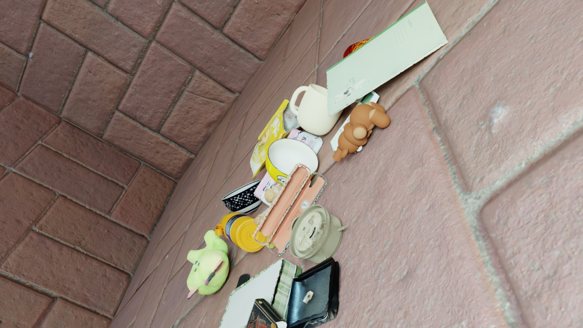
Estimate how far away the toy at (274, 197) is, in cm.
92.0
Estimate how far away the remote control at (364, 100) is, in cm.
84.6
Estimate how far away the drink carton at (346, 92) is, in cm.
96.1
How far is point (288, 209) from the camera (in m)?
0.821
